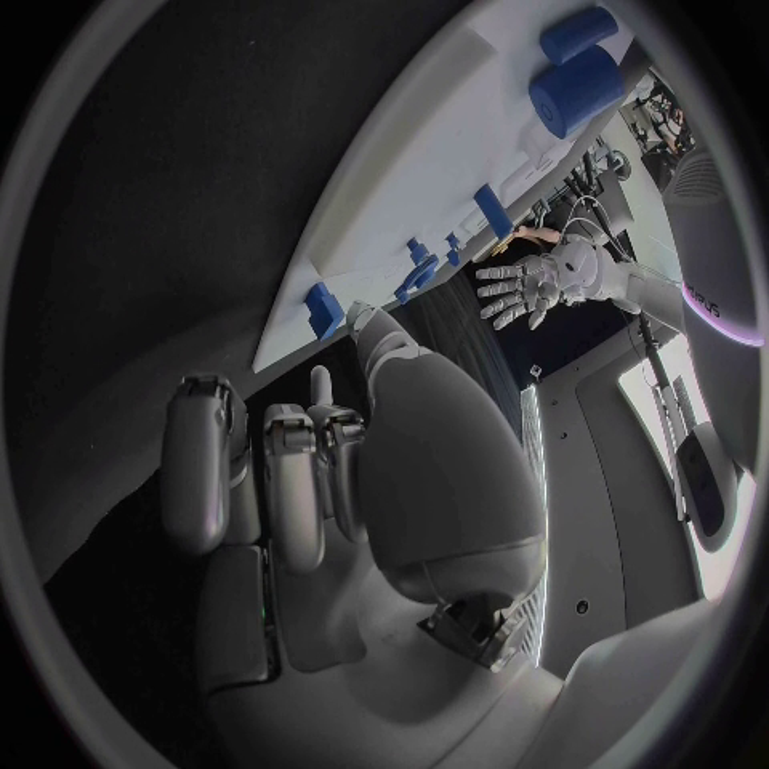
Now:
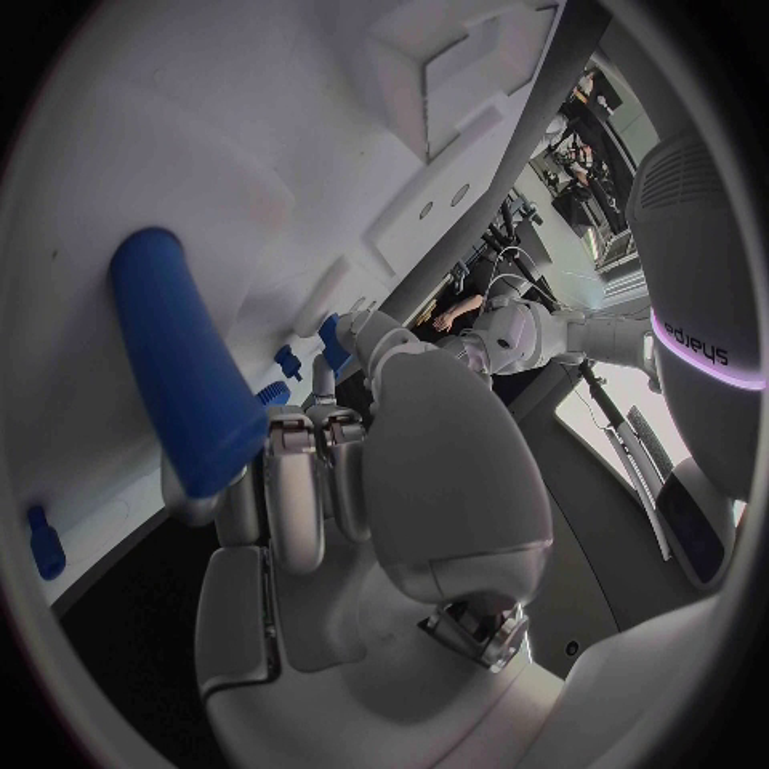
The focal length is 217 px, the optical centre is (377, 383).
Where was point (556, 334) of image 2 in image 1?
[618, 280]
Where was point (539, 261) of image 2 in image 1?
[617, 217]
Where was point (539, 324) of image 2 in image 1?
[601, 261]
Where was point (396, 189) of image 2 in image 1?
[517, 165]
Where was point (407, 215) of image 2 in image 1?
[520, 177]
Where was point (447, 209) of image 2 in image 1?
[533, 171]
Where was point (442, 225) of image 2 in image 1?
[534, 179]
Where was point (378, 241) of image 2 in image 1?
[506, 187]
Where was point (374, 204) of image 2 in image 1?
[508, 172]
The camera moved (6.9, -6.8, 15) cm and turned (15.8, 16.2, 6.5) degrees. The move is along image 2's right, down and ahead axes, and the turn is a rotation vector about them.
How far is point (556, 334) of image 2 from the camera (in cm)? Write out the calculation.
In image 1: (618, 280)
Lens distortion: too large to triangulate
Estimated depth ≈ 38.0 cm
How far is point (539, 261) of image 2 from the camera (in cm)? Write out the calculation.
In image 1: (617, 217)
Lens distortion: too large to triangulate
Estimated depth ≈ 113.0 cm
